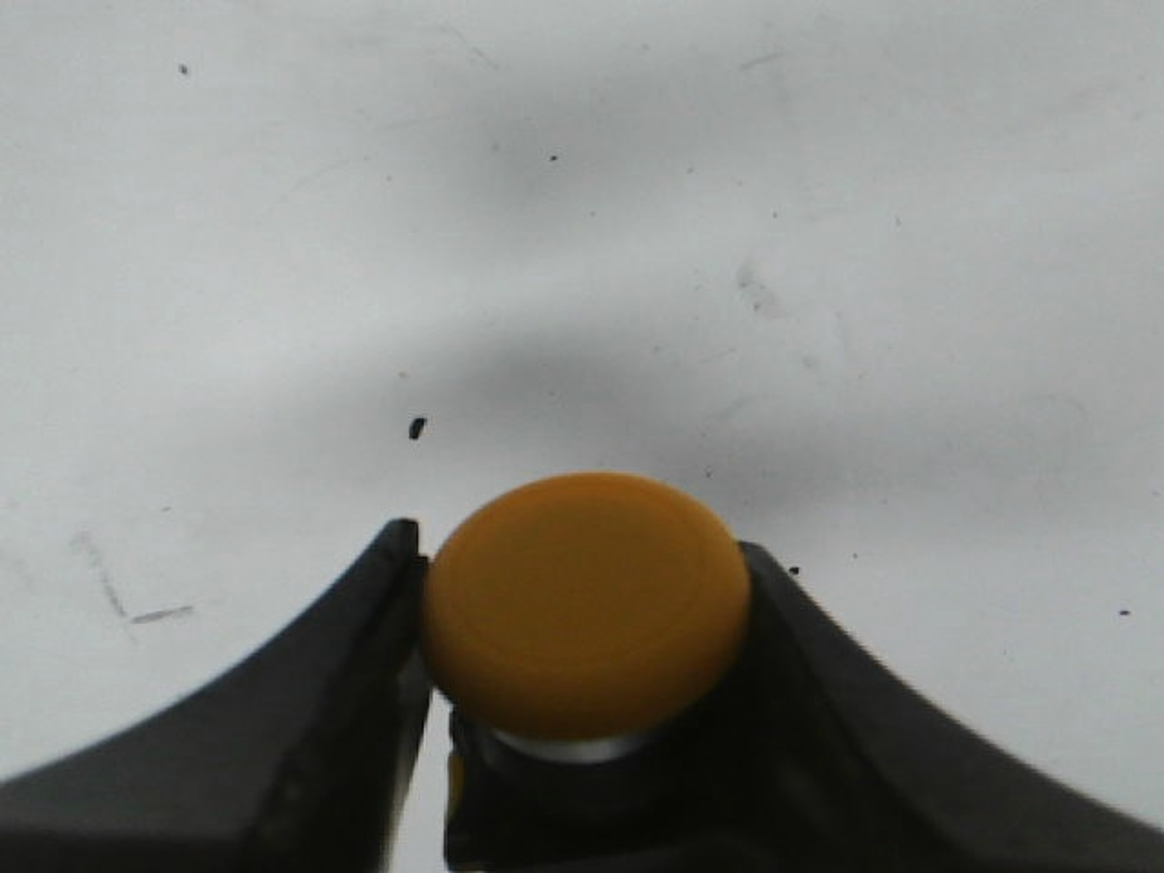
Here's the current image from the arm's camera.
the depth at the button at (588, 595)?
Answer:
0.102 m.
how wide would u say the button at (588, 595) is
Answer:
0.037 m.
